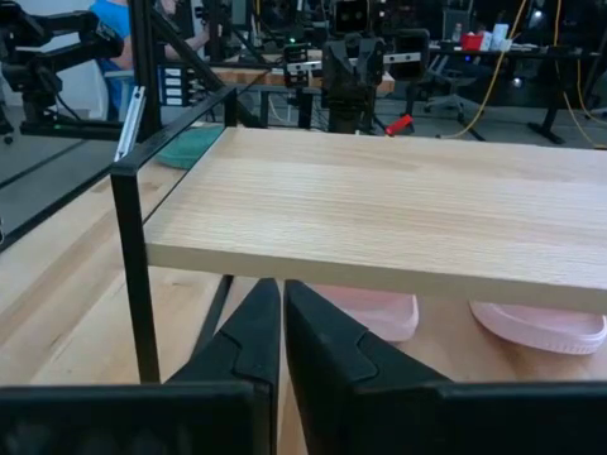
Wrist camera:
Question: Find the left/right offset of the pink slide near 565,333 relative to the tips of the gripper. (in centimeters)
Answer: right by 25 cm

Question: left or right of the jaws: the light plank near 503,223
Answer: right

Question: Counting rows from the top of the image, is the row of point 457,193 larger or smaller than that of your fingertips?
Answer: smaller

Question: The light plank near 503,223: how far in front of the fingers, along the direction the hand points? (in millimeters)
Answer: roughly 88 mm

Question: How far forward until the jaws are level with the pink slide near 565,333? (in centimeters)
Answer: roughly 19 cm

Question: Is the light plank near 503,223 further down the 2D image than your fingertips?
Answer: no

